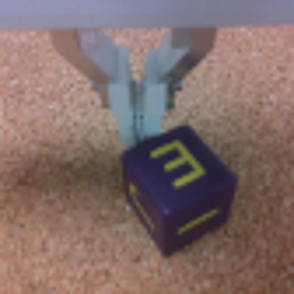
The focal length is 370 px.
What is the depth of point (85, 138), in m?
0.21
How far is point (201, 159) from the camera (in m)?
0.15
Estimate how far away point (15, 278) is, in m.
0.16
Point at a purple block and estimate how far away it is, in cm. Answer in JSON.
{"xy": [176, 187], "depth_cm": 14.0}
